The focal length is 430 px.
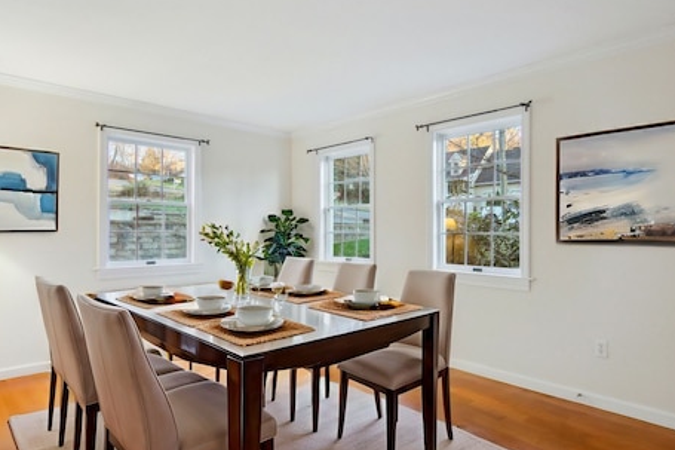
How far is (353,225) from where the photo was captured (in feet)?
16.0

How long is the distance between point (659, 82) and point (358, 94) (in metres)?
2.33

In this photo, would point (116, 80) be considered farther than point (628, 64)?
Yes

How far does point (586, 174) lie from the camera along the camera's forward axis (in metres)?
2.93

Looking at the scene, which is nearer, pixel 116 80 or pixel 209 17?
pixel 209 17

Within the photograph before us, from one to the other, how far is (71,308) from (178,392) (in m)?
0.63

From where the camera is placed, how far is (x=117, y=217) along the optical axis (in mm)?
4320

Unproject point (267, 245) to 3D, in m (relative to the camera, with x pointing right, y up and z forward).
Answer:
(-0.81, -0.25, 5.13)

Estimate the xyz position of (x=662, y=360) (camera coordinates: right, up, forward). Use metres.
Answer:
(2.08, -0.87, 2.60)

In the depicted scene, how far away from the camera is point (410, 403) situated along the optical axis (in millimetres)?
3047

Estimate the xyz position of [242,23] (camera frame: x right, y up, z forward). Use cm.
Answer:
(-57, 123, 271)

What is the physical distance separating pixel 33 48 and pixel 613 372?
14.9 feet

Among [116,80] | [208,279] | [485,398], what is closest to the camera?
[485,398]

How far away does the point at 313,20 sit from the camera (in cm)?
264

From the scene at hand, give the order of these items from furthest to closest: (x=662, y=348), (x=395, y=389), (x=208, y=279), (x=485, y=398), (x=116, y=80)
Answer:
(x=208, y=279) → (x=116, y=80) → (x=485, y=398) → (x=662, y=348) → (x=395, y=389)

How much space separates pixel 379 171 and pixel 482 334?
189 centimetres

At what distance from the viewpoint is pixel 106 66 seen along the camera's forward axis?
3424 millimetres

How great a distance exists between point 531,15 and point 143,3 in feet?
7.28

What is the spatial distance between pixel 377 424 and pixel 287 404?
0.71m

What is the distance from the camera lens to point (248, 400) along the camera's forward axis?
1498 mm

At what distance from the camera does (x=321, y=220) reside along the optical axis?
5230mm

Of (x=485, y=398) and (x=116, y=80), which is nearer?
(x=485, y=398)

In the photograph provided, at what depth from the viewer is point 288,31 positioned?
2.81 metres
